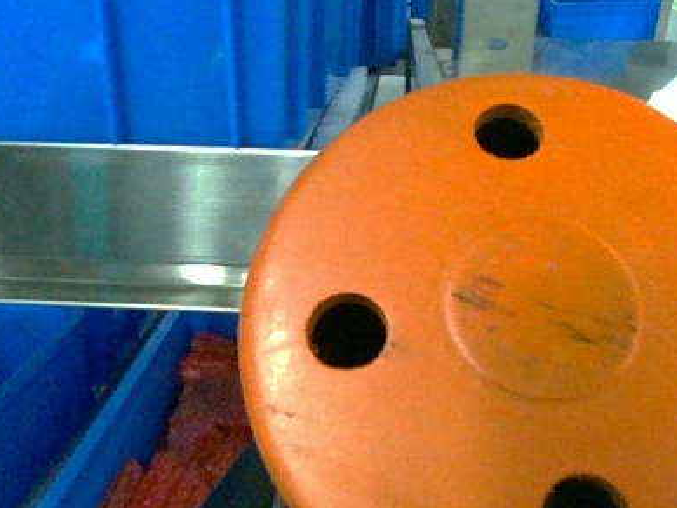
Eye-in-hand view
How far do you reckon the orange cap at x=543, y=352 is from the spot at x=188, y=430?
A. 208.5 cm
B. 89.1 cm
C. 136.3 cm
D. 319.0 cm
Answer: B.
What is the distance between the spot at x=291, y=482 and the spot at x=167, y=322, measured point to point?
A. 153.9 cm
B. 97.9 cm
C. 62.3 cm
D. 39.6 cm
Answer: B.
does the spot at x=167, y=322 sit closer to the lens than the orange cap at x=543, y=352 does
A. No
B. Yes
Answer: A.
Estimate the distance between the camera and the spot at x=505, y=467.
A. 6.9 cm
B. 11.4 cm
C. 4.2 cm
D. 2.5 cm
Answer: A.
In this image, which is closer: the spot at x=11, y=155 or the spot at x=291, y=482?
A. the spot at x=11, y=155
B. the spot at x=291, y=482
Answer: B.
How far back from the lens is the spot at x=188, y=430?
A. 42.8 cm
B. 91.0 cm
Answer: B.
